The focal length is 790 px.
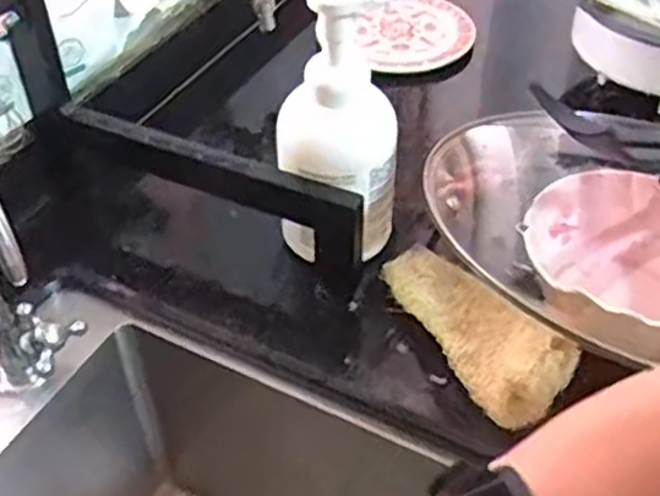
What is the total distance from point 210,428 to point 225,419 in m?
0.02

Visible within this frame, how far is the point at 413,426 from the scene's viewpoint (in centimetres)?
49.8

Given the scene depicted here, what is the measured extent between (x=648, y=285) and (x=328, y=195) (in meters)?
0.25

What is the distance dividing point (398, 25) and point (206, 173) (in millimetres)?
368

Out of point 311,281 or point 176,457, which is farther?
point 176,457

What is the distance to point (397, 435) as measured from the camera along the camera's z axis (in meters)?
0.50

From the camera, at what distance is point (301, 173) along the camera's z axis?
0.53 meters

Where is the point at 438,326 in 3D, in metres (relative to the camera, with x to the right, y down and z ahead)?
(0.072, 0.051, 0.525)

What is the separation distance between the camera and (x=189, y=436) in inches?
26.41

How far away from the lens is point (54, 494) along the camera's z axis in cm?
64.5

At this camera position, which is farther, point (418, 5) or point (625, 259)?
point (418, 5)

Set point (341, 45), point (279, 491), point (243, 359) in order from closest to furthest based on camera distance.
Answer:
point (341, 45)
point (243, 359)
point (279, 491)

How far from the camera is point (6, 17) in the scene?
52.2 centimetres

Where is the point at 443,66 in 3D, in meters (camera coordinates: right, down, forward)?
(0.113, -0.179, 0.780)

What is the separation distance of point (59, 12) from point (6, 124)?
101mm

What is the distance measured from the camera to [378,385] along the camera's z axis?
1.681 ft

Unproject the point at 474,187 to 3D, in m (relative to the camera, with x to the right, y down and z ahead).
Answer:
(0.116, -0.048, 0.640)

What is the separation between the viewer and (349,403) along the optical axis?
514mm

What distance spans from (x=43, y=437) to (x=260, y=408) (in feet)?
0.59

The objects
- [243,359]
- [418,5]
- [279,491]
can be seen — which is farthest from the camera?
[418,5]

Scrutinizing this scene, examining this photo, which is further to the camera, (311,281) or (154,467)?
(154,467)

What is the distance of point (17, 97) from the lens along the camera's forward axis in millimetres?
568

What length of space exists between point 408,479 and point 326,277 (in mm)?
174
